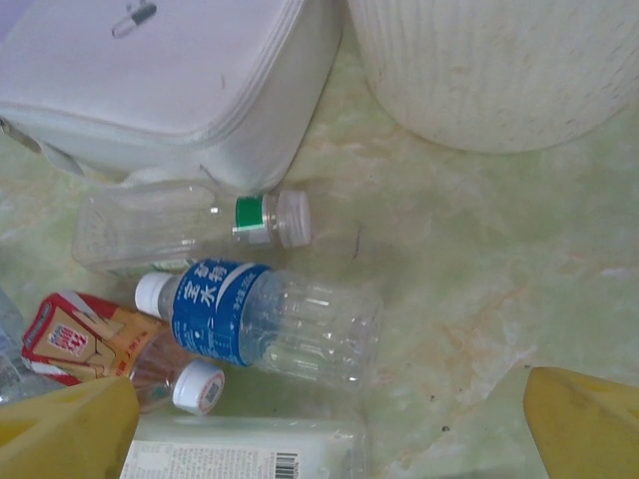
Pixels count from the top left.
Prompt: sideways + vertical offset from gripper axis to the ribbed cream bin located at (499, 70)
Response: 0.093 metres to the right, 0.068 metres up.

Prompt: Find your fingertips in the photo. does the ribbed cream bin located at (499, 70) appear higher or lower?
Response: Higher.

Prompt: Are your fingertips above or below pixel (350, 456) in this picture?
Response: Above.

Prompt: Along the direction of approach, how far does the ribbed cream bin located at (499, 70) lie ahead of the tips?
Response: 0.157 metres.

